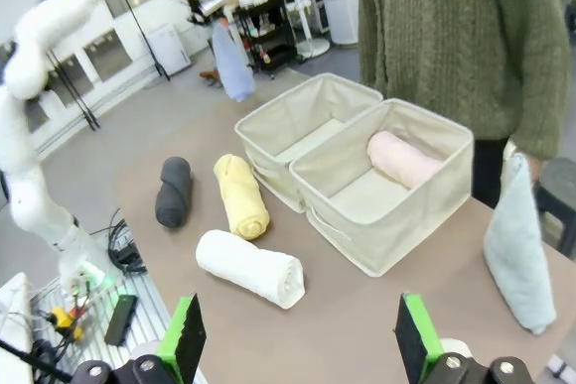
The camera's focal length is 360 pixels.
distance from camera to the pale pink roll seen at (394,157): 69.3cm.
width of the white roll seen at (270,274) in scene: 7.3cm.
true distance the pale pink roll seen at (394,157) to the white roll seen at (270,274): 33.7cm.
